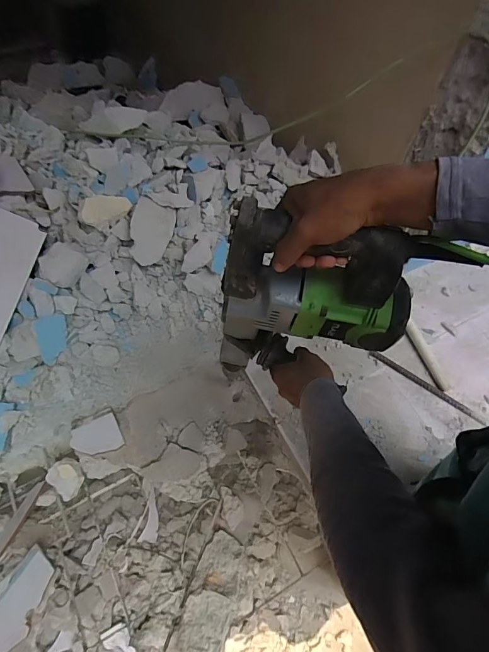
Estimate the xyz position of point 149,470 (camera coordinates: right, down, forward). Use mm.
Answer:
(-200, 304, 814)

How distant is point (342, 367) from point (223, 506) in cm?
41.8

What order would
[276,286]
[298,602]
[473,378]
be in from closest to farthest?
[276,286]
[473,378]
[298,602]

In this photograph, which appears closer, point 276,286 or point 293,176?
point 276,286

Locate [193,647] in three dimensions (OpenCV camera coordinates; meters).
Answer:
(-0.089, 0.560, 0.672)

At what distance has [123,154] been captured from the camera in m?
1.043

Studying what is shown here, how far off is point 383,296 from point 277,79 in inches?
43.14

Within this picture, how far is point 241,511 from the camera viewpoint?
800 millimetres

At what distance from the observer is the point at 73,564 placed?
1086mm

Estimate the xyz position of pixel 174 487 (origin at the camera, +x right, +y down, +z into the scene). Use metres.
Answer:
(-0.152, 0.348, 0.831)

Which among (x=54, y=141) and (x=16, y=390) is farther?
(x=54, y=141)

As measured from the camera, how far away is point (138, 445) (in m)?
0.830

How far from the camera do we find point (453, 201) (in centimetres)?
33.2

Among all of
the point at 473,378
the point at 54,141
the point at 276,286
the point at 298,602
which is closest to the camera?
the point at 276,286

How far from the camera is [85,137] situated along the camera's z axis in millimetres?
1176

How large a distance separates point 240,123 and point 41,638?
67.66 inches

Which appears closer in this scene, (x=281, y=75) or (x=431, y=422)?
(x=431, y=422)

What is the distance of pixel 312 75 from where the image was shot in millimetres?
1206

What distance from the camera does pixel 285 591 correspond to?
1179 mm

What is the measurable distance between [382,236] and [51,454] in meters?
0.870

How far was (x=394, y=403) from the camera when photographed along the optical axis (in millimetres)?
903

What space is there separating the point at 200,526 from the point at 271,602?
0.304 meters

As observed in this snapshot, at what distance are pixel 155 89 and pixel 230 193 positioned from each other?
1762mm
